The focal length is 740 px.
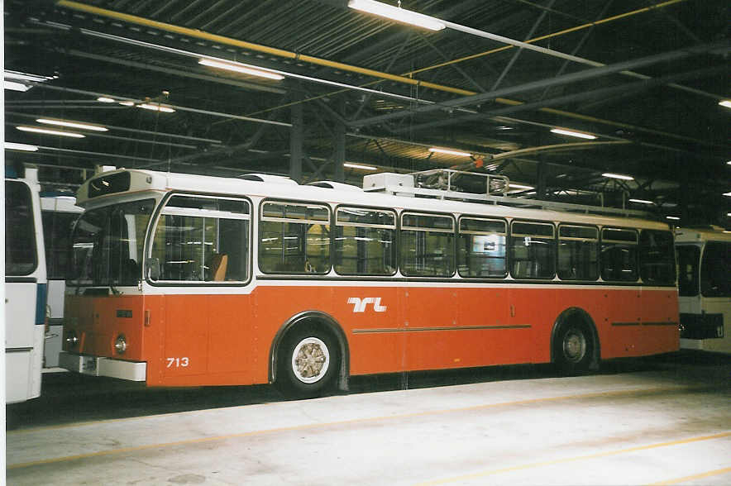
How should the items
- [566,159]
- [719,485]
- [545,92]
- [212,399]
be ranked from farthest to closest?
[566,159] → [545,92] → [212,399] → [719,485]

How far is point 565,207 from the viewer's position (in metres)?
14.8

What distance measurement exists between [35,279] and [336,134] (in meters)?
11.7

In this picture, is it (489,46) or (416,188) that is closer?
(416,188)

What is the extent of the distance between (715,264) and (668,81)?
5.32 m

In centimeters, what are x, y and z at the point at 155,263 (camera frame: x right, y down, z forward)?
(-268, 26, 941)

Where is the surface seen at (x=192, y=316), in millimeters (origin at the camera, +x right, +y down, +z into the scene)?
(-2276, 972, 9672)

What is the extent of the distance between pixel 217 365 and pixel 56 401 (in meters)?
2.72

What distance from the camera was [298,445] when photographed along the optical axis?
7.80 meters

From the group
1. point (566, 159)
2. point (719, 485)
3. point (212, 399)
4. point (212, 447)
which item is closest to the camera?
point (719, 485)

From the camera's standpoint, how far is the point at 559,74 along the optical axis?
1475 cm

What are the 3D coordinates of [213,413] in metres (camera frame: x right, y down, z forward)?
(-2.01, 2.27, 9.77)

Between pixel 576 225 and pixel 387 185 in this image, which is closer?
pixel 387 185

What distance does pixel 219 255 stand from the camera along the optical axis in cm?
1008

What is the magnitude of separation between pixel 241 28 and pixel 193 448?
334 inches

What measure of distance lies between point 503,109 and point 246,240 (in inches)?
377

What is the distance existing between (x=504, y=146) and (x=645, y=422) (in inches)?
661

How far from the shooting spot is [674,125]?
21.2 m

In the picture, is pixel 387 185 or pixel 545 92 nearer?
pixel 387 185

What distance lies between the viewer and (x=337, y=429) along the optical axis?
342 inches

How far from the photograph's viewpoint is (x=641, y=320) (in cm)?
1566

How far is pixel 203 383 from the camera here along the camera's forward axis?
9742 millimetres

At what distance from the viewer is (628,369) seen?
16031 millimetres
